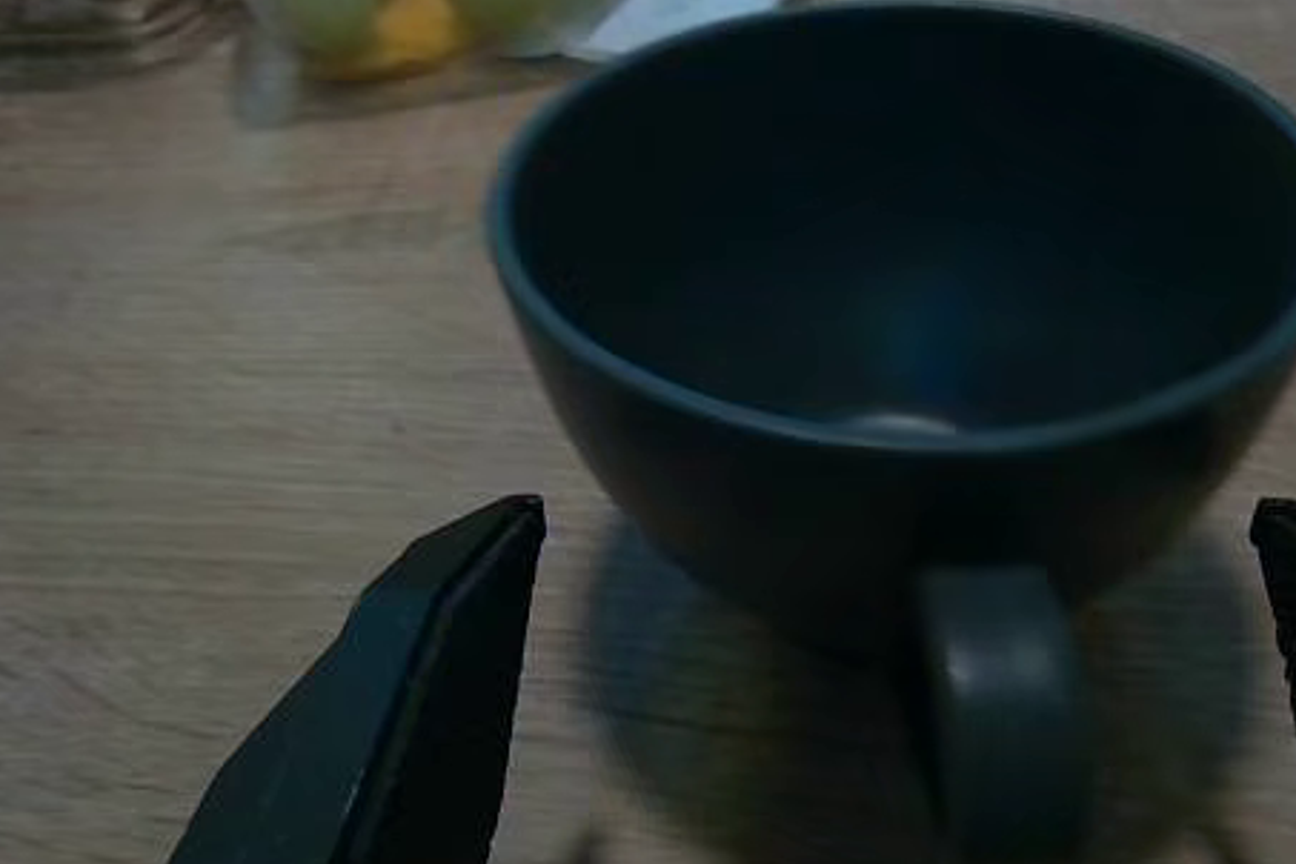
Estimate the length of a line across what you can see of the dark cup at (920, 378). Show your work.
Actual size ≈ 8.8 cm
Edge pixels: (499, 176), (1198, 511)
Size in the image = √((1198 - 499)² + (511 - 176)²) = 775 px
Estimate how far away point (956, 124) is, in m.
0.176
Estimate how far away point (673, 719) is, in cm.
16.1
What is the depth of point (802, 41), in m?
0.172
